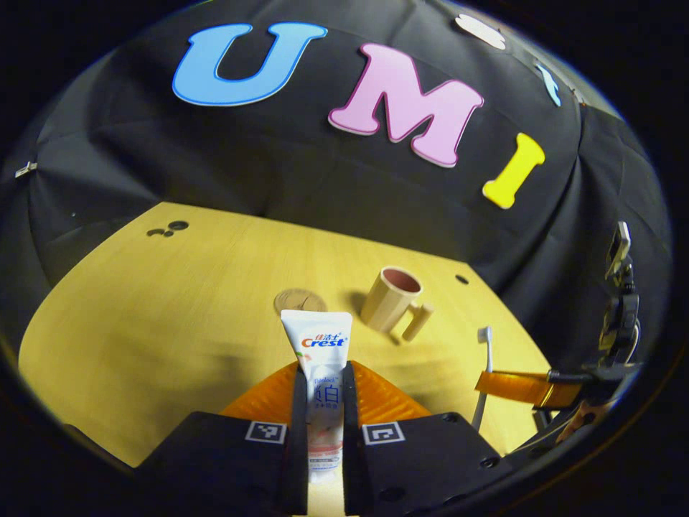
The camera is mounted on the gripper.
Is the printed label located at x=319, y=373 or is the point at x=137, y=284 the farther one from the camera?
the point at x=137, y=284
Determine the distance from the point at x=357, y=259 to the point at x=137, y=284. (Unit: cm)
around 49.0 cm
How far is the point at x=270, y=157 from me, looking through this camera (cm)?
around 48.3 cm
